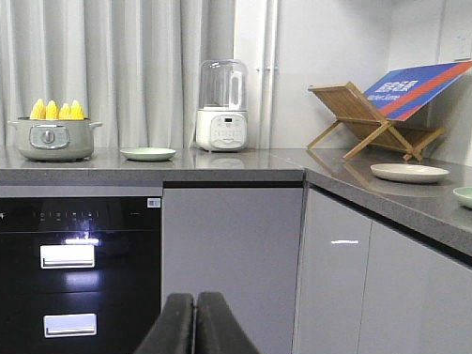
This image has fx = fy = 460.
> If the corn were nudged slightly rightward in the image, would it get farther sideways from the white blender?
No
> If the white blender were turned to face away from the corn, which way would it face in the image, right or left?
Right
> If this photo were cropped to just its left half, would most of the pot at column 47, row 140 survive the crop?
Yes
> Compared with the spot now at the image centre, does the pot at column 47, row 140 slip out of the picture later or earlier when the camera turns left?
Later
